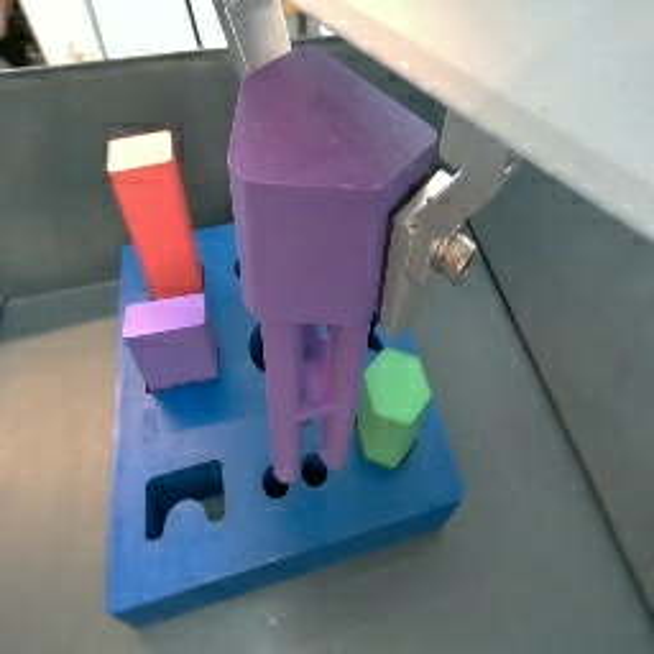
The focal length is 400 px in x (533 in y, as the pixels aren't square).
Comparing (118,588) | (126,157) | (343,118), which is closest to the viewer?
(343,118)

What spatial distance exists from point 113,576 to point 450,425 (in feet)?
0.866

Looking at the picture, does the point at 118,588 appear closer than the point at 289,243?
No

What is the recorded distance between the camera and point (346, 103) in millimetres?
117

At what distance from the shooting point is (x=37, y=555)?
28.7 centimetres

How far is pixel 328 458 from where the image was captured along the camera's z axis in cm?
21.2

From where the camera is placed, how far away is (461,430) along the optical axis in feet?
1.118

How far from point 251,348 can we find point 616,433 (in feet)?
0.962

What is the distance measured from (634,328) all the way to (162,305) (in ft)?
1.183

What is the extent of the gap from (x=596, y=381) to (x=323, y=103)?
0.322 m

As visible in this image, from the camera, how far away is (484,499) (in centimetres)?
31.5

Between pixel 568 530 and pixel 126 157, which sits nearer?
pixel 126 157

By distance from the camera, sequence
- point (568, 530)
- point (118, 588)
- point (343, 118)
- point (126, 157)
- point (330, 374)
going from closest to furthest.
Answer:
point (343, 118), point (330, 374), point (118, 588), point (126, 157), point (568, 530)

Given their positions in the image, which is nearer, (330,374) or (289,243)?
(289,243)

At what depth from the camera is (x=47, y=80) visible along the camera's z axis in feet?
1.026

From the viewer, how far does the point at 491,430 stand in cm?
34.1

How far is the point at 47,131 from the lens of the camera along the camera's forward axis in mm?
329

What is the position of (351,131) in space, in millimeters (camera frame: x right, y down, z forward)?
(9, -40, 110)

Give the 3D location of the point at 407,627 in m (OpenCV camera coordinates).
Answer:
(0.061, 0.156, 0.274)

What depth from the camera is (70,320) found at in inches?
14.96

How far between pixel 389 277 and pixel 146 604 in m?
0.214

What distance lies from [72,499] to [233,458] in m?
0.140

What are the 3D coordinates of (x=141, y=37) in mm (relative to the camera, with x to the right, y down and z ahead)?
(-189, -231, 420)
